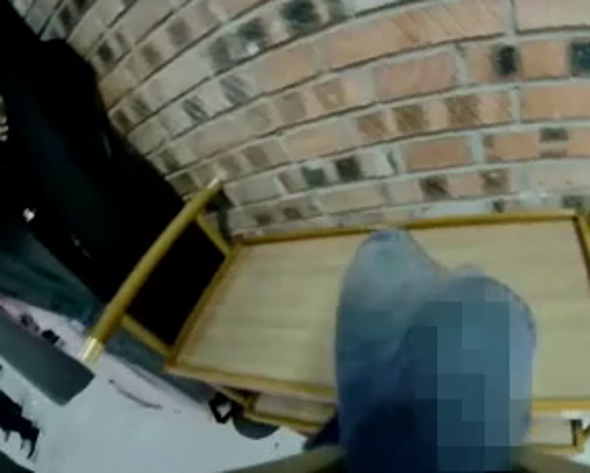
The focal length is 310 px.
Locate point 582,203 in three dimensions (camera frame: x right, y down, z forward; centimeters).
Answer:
(43.9, -7.6, 35.7)

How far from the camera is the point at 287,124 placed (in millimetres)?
527

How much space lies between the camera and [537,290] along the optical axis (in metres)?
0.278

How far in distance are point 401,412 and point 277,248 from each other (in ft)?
1.838

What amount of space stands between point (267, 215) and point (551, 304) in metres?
0.566

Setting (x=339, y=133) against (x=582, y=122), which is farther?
(x=339, y=133)

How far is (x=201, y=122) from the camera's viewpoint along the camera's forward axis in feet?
1.962

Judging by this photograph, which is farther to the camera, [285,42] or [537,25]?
[285,42]

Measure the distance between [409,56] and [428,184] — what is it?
0.201 metres

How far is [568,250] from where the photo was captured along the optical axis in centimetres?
29.0

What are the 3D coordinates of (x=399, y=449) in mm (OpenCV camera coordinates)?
(22, 51, 61)

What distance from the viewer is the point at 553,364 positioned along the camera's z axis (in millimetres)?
210

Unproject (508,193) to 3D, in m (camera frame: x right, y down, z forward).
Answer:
(0.327, -0.083, 0.419)

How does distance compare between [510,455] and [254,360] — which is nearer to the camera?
[510,455]

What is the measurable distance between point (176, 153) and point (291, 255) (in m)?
0.329

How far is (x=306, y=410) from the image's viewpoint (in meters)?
0.565

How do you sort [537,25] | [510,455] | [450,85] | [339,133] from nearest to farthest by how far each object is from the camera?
[510,455] → [537,25] → [450,85] → [339,133]

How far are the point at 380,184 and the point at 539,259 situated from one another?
29.0 cm

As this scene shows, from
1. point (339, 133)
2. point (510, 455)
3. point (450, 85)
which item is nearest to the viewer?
point (510, 455)

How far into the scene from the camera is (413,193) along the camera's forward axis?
505 millimetres

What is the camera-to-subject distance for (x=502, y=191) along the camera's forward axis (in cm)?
42.2

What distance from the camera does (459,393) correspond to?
0.059m

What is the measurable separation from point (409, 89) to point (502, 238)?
24.4 cm
